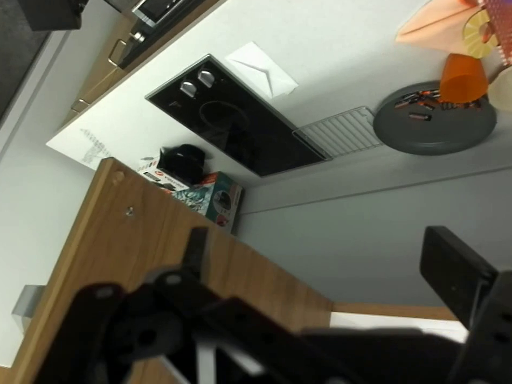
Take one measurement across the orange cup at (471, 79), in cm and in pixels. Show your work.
True size: about 8.2 cm
Edge pixels: (442, 76), (488, 82)
Size in pixels = sqrt((488 - 442)^2 + (82 - 76)^2) = 46 px
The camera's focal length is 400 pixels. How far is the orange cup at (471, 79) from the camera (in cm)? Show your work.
Distance = focal length * true size / size in pixels = 400 * 8.2 / 46 = 71.3 cm
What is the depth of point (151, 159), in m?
1.518
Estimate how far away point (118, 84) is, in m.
1.156
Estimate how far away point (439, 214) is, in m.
0.950
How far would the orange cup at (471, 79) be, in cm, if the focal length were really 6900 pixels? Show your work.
Distance = focal length * true size / size in pixels = 6900 * 8.2 / 46 = 1230.0 cm
